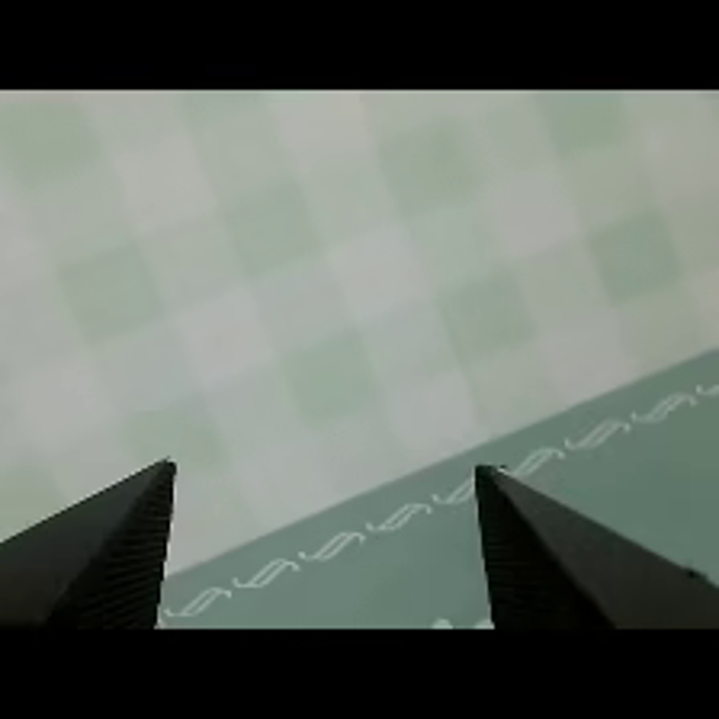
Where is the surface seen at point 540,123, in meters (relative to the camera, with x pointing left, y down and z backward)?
(-0.097, -0.117, -0.363)

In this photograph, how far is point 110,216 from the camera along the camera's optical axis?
1.151ft

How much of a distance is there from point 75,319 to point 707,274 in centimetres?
30.1

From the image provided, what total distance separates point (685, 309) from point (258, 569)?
24.2 cm

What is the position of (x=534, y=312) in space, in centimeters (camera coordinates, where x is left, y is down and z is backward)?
(-9.5, -2.8, -36.9)

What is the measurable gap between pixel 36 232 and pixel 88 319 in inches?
1.77

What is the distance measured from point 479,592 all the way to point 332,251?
0.590ft

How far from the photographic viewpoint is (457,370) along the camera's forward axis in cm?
36.8

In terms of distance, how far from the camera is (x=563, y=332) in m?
0.37

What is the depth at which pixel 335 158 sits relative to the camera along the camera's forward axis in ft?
1.17

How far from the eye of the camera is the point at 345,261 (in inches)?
14.18

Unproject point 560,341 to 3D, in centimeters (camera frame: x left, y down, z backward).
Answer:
(-10.8, -1.4, -37.0)

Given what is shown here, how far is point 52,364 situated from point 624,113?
293mm

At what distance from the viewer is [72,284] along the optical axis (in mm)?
352

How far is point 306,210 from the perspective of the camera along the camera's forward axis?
14.06 inches

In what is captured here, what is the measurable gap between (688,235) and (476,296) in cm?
10.8

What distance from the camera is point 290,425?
36.4 centimetres

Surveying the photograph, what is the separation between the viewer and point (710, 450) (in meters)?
0.38
